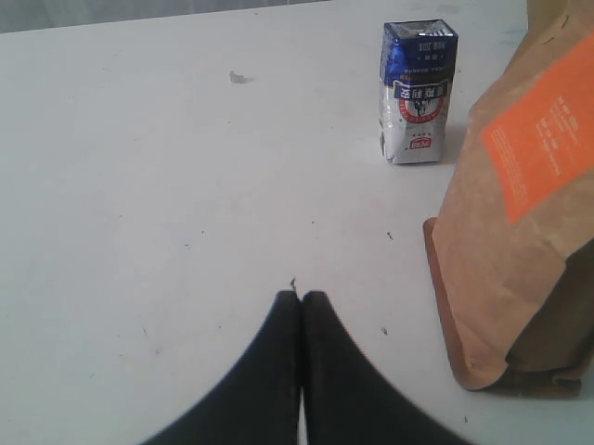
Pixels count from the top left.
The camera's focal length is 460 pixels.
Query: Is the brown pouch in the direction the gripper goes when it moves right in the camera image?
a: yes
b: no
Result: a
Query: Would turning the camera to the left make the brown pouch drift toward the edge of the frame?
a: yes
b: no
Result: a
